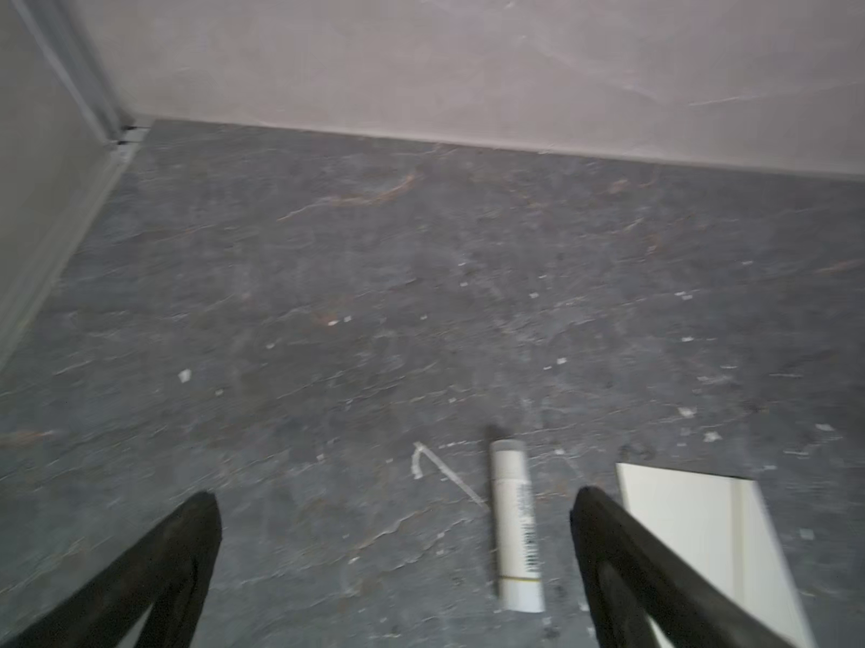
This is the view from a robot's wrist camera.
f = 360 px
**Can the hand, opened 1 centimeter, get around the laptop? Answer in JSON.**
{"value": null}

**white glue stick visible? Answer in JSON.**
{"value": true}

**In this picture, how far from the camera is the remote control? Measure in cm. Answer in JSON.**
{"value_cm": null}

